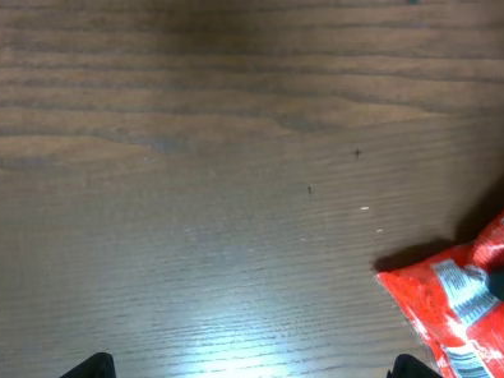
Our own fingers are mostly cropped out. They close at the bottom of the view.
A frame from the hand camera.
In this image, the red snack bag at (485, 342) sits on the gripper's right.
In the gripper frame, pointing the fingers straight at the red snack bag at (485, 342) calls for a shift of 5.7 inches right and 4.0 inches down.
